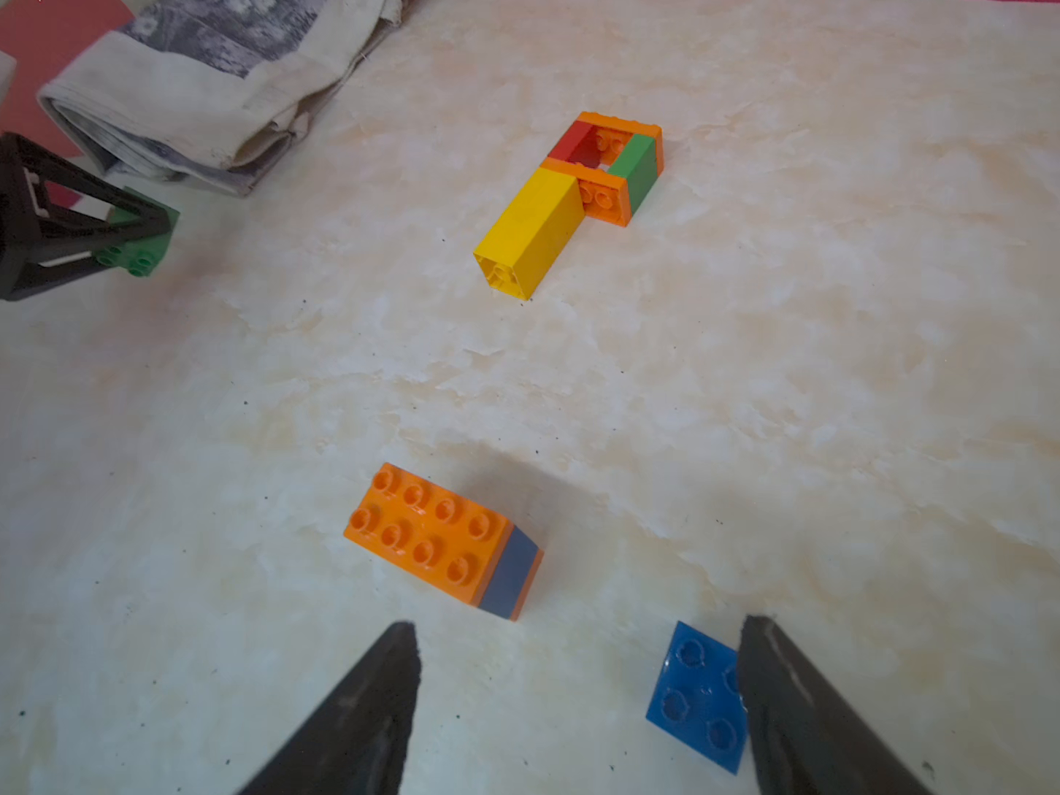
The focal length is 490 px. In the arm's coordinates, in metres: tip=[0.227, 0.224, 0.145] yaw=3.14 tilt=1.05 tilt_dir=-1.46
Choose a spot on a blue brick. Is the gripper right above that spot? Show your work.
Blue brick: at (695, 709)
Going straight down, the gripper lands at: (639, 685)
Offset right in the image ≈ 0.022 m
Offset up in the image ≈ -0.008 m
Image right, in the arm's axes = (cos(yaw), sin(yaw)) = (cos(3.14), sin(3.14)) = (-1.000, 0.002)
Image up, in the arm's axes = (-sin(yaw), cos(yaw)) = (-0.002, -1.000)
Move = offset right * image right + offset up * image up = 0.022 * (-1.000, 0.002) + (-0.008) * (-0.002, -1.000) = (-0.022, 0.008) m
New position = tip + move = (0.227, 0.224) + (-0.022, 0.008) = (0.205, 0.232) m
Distance to move = sqrt((-0.022)^2 + 0.008^2) = 0.023 m
Lined up (within 0.02 m)? 0.023 >= 0.02, so no
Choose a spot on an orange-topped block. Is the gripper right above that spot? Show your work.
Orange-topped block: at (427, 529)
Going straight down, the gripper lands at: (639, 685)
Offset right in the image ≈ -0.076 m
Offset up in the image ≈ 0.048 m
Image right, in the arm's axes = (cos(yaw), sin(yaw)) = (cos(3.14), sin(3.14)) = (-1.000, 0.002)
Image up, in the arm's axes = (-sin(yaw), cos(yaw)) = (-0.002, -1.000)
Move = offset right * image right + offset up * image up = -0.076 * (-1.000, 0.002) + 0.048 * (-0.002, -1.000) = (0.076, -0.048) m
New position = tip + move = (0.227, 0.224) + (0.076, -0.048) = (0.303, 0.176) m
Distance to move = sqrt(0.076^2 + (-0.048)^2) = 0.090 m
Lined up (within 0.02 m)? 0.090 >= 0.02, so no
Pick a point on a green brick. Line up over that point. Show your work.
Green brick: at (636, 164)
Going straight down, the gripper lands at: (639, 685)
Offset right in the image ≈ 0.020 m
Offset up in the image ≈ 0.270 m
Image right, in the arm's axes = (cos(yaw), sin(yaw)) = (cos(3.14), sin(3.14)) = (-1.000, 0.002)
Image up, in the arm's axes = (-sin(yaw), cos(yaw)) = (-0.002, -1.000)
Move = offset right * image right + offset up * image up = 0.020 * (-1.000, 0.002) + 0.270 * (-0.002, -1.000) = (-0.021, -0.270) m
New position = tip + move = (0.227, 0.224) + (-0.021, -0.270) = (0.206, -0.046) m
Distance to move = sqrt((-0.021)^2 + (-0.270)^2) = 0.271 m
Already lined up (within 0.02 m)? 0.271 >= 0.02, so no
